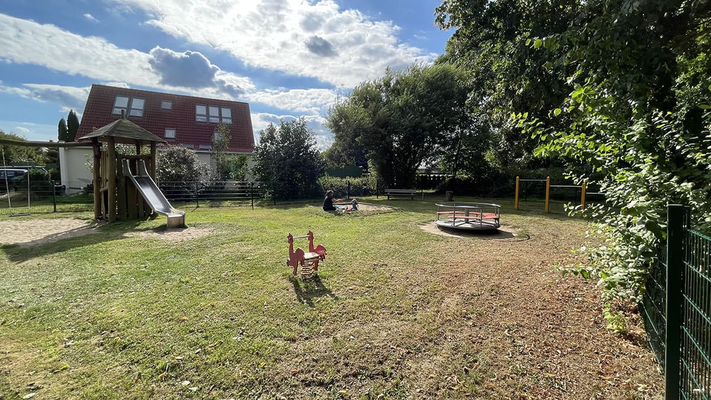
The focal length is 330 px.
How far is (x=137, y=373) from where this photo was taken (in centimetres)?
255

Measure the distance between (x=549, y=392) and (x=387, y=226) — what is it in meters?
6.93

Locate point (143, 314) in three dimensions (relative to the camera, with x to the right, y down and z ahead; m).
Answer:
(-2.32, 1.26, 3.57)

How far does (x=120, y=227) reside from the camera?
9.02m

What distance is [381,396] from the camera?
2.35 metres

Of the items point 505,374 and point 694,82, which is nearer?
point 505,374

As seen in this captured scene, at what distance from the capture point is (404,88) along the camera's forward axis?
66.3ft

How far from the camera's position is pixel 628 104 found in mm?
3430

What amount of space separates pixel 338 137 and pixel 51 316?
18033 mm

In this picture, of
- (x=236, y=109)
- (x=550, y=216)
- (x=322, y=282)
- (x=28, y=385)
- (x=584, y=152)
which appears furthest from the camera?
(x=236, y=109)

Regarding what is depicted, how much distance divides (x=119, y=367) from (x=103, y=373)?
0.34 feet

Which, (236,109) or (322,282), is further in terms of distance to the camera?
(236,109)

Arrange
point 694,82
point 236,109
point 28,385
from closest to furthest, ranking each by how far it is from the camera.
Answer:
point 28,385, point 694,82, point 236,109

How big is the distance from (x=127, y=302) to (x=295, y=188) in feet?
48.5

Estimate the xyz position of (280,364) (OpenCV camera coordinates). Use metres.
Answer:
(-0.62, 1.35, 2.69)

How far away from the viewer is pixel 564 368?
2680 millimetres

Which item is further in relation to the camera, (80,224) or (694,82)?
(80,224)

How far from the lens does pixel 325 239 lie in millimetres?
7492

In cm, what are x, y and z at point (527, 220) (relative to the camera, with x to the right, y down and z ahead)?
(556, 67, 1053)

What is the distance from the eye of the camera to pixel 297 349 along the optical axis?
114 inches

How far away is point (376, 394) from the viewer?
2.36 m

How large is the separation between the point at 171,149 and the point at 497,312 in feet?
60.0

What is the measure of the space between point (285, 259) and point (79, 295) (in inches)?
110
